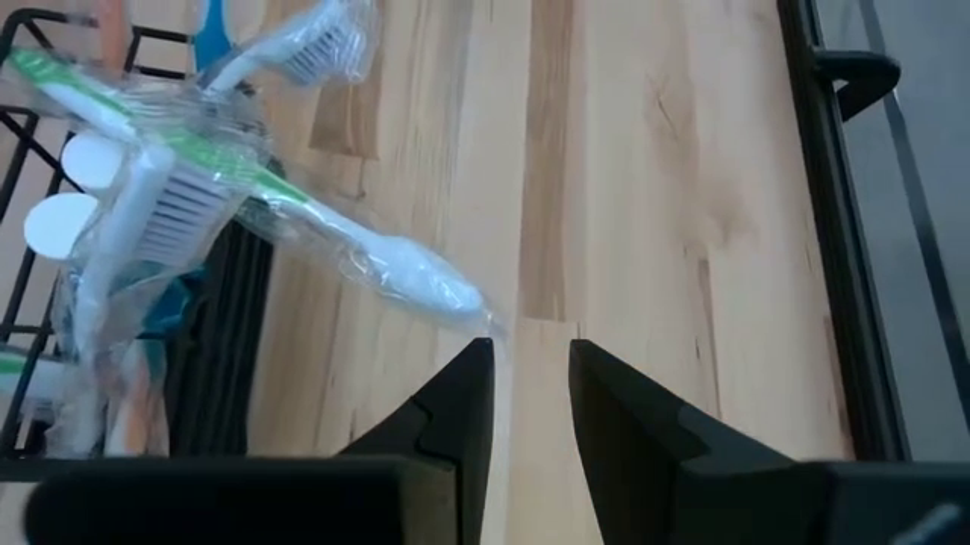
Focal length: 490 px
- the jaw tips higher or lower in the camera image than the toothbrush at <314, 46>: lower
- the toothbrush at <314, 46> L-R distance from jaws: left 5.6 cm
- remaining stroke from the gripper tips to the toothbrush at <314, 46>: 4.7 cm
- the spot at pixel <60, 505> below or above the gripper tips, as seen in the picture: below
